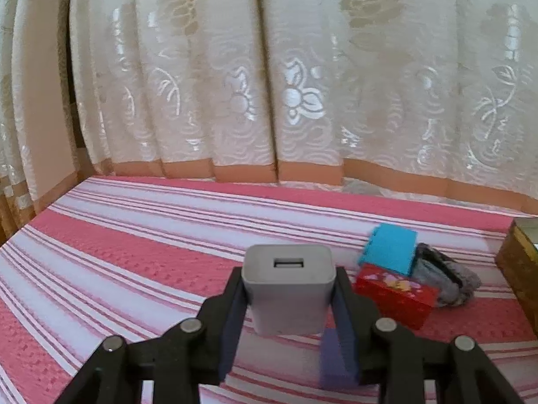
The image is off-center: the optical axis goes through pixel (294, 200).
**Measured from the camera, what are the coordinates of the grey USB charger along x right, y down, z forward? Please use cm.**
[0.1, 3.4, 10.3]

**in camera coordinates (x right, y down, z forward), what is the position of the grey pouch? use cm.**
[12.8, 5.4, 18.1]

